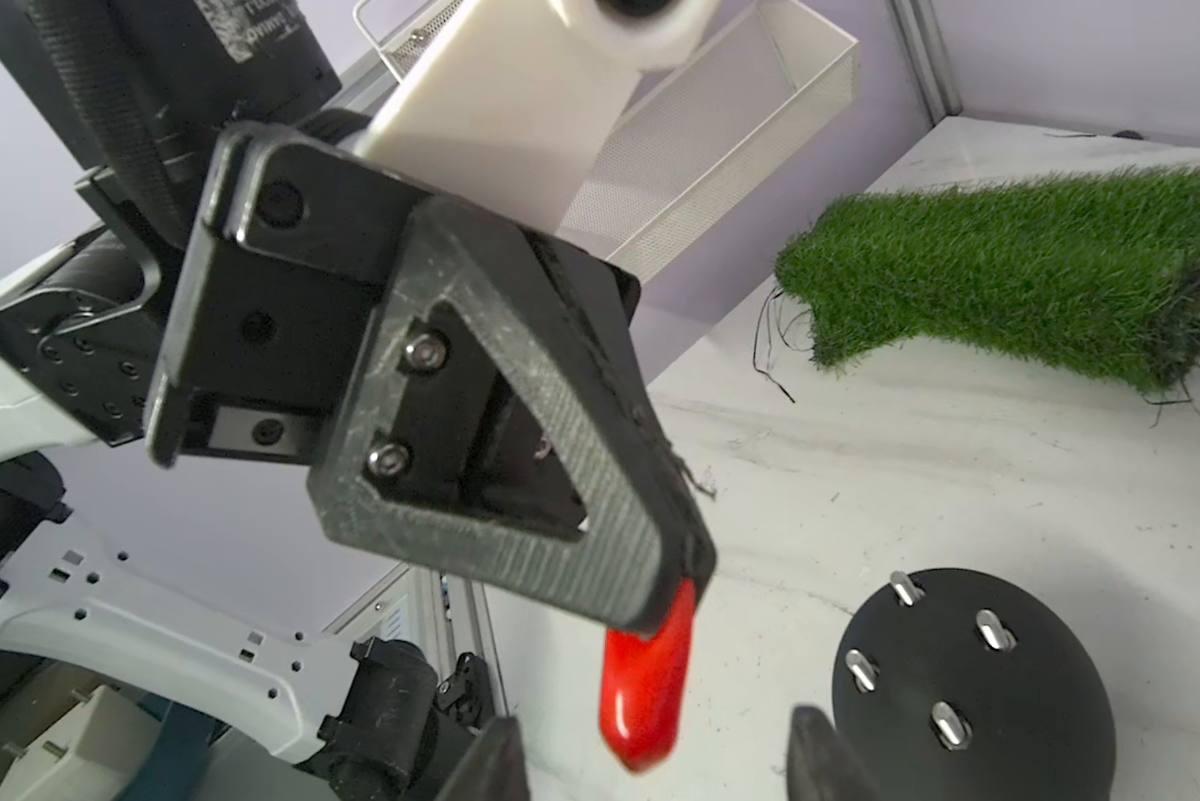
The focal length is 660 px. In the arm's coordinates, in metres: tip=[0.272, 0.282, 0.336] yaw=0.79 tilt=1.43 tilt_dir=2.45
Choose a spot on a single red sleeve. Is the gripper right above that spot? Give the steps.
Single red sleeve: pixel (646, 692)
Where the gripper would land: (651, 747)
Offset right in the image ≈ 0.005 m
Offset up in the image ≈ 0.001 m
Image right, in the arm's axes = (cos(yaw), sin(yaw)) = (cos(0.79), sin(0.79)) = (0.704, 0.710)
Image up, in the arm's axes = (-sin(yaw), cos(yaw)) = (-0.710, 0.704)
Move = offset right · image right + offset up · image up = 0.005 · (0.704, 0.710) + 0.001 · (-0.710, 0.704) = (0.003, 0.004) m
Target = tip + move = (0.272, 0.282) + (0.003, 0.004) = (0.275, 0.286) m
Length of the move = √(0.003² + 0.004²) = 0.005 m
Lined up (within 0.02 m)? 0.005 < 0.02, so yes
